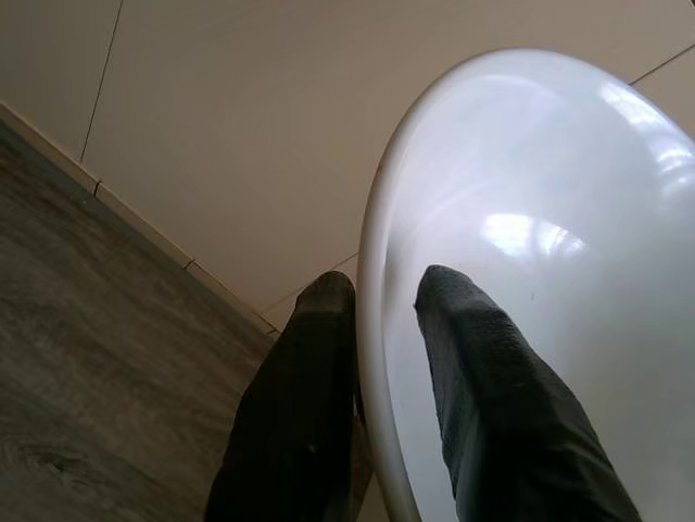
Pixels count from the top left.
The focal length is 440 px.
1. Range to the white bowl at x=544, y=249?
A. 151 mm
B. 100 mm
A
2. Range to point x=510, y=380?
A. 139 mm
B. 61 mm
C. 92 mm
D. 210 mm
B
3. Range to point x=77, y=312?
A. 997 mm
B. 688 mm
B
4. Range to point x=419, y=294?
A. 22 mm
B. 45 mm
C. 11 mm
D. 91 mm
D
